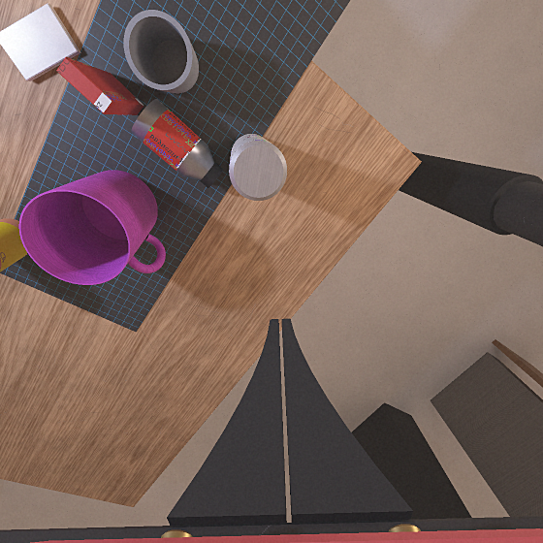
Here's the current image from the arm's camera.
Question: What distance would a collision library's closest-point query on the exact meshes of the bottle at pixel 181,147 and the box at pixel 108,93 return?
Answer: 1 centimetre

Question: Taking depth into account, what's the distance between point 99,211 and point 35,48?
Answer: 17 centimetres

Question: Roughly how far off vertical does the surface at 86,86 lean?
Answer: 89°

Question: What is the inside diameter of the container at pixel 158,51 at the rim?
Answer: 5 centimetres

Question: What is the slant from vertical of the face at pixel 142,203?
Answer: 1°

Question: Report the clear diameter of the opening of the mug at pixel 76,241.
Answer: 9 centimetres

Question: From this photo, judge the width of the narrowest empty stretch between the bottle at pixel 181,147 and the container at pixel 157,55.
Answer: 1 centimetre

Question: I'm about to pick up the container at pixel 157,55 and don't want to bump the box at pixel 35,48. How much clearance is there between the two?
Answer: 7 centimetres

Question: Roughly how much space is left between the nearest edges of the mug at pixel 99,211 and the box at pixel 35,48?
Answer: 11 centimetres

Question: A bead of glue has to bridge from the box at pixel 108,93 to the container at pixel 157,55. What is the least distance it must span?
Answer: 3 centimetres

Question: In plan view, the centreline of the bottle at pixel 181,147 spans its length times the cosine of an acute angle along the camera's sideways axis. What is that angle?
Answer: 43°

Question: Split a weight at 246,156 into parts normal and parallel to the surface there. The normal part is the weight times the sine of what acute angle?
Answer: 89°

